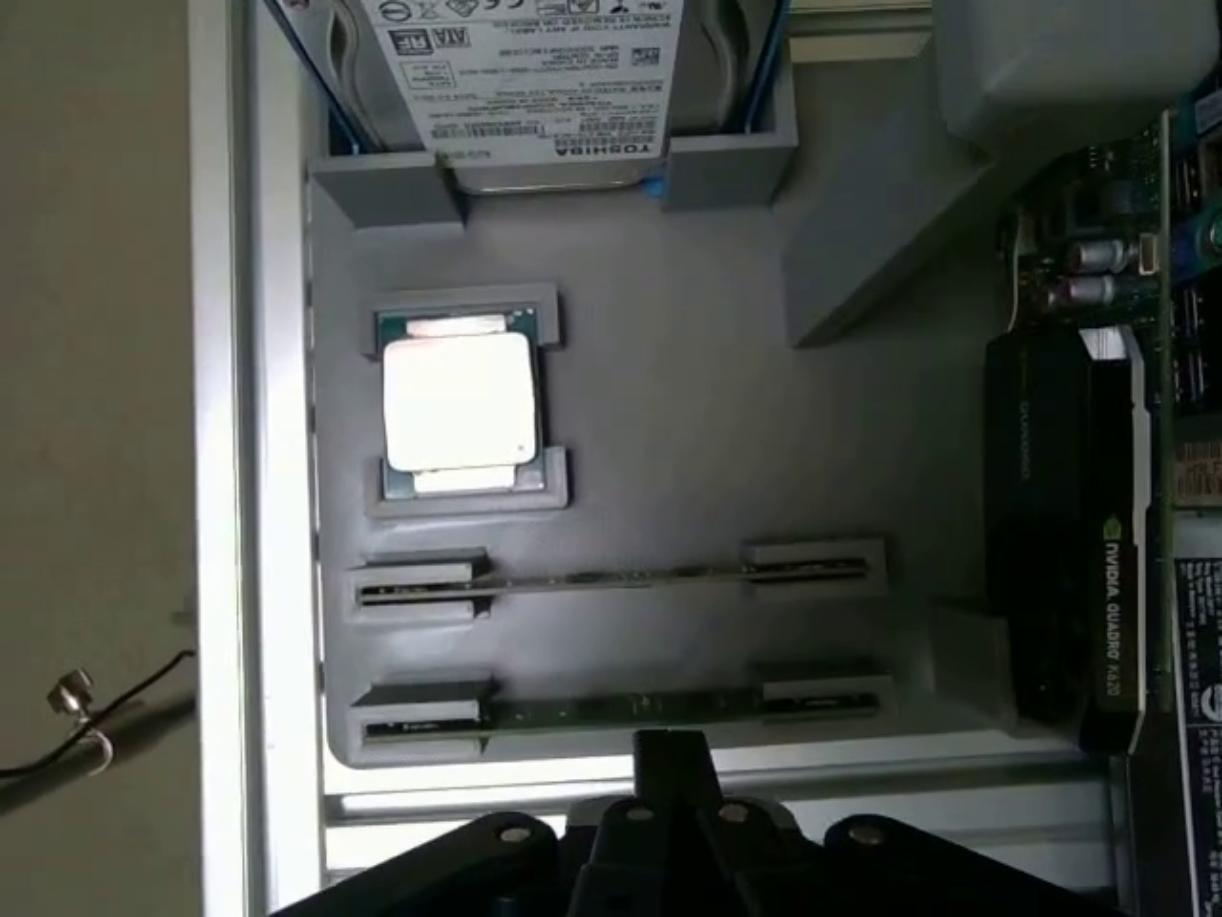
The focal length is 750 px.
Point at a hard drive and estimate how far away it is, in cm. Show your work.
Location: (527, 94)
Endpoints: (329, 96), (745, 96)
Span in pixels = 745 - 329 = 416 px
True span: about 9.9 cm
Depth = focal length * true span / span in pixels = 750 * 9.9 / 416 = 17.8 cm
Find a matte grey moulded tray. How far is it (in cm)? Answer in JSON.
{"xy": [711, 440], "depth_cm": 22.3}
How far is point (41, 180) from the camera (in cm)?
111.8
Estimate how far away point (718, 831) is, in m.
0.102
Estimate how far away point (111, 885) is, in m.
1.043
